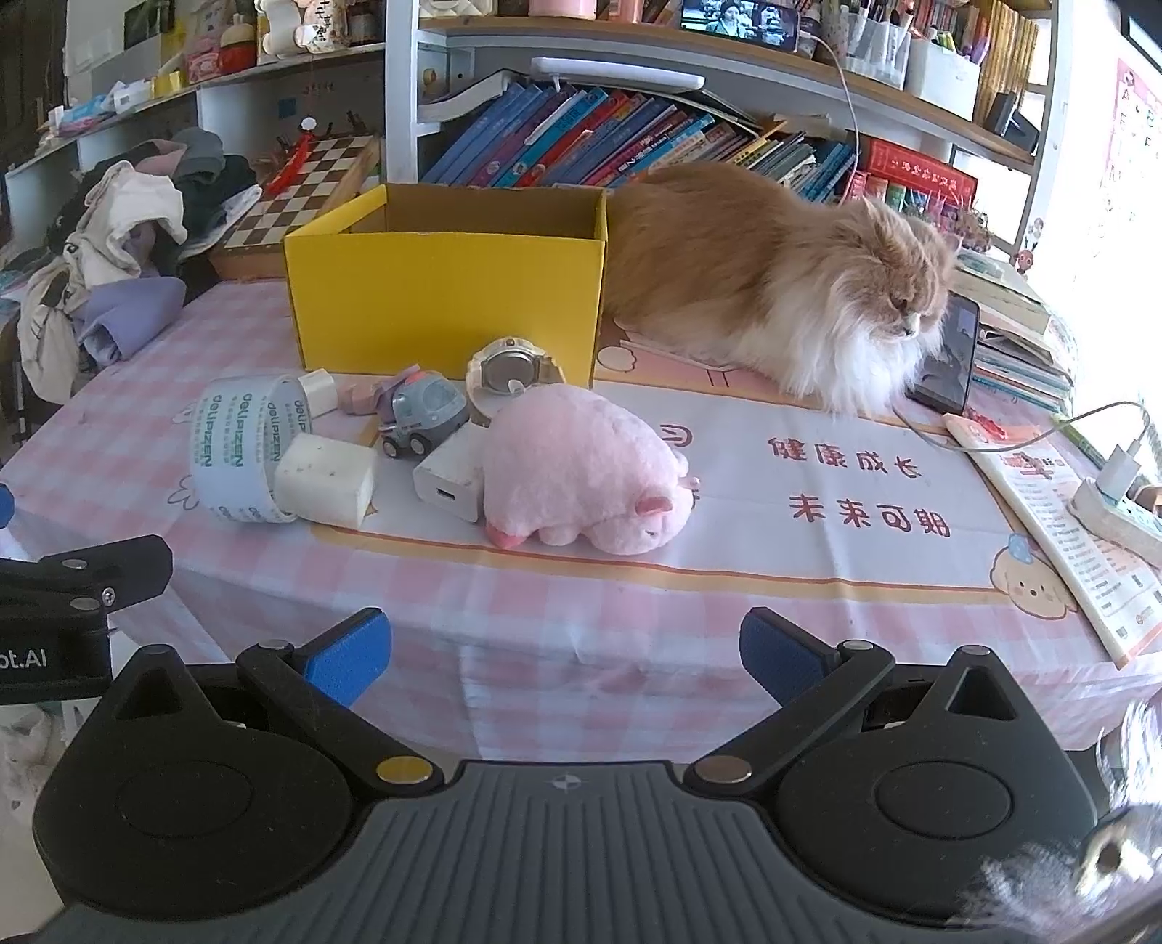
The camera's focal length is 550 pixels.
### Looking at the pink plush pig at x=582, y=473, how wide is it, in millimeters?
72 mm.

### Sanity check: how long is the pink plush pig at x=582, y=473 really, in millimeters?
105 mm.

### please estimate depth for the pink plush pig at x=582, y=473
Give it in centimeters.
25.0 cm.

